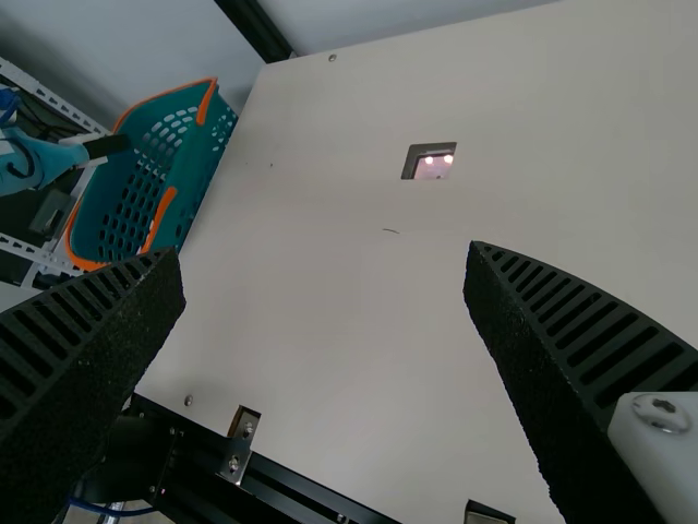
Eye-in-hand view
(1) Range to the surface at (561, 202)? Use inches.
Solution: Its depth is about 16.5 in.
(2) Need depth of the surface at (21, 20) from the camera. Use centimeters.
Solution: About 100.3 cm from the camera.
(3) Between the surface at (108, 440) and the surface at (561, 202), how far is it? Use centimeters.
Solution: Straight line: 56.9 cm.
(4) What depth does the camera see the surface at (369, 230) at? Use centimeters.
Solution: The depth is 52.4 cm.
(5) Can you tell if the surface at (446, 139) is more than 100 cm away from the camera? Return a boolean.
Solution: false
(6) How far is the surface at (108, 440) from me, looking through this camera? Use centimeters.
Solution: Roughly 50.2 cm.
